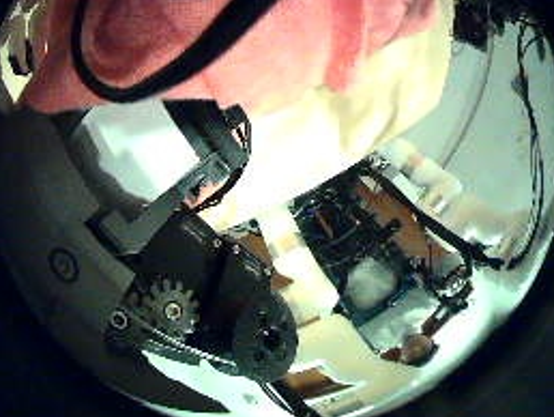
camera to the surface at 338,145 distance pls
The depth is 32.4cm.
I need to know if the surface at 327,181 is closer than 70cm to the camera. True or false?
true
the depth at the surface at 254,226?
The depth is 58.0cm.
Which of these is closer to the viewer: the surface at 383,231 or the surface at 387,121?
The closer one is the surface at 387,121.
Camera distance of the surface at 301,271?
It's 37.4cm away.
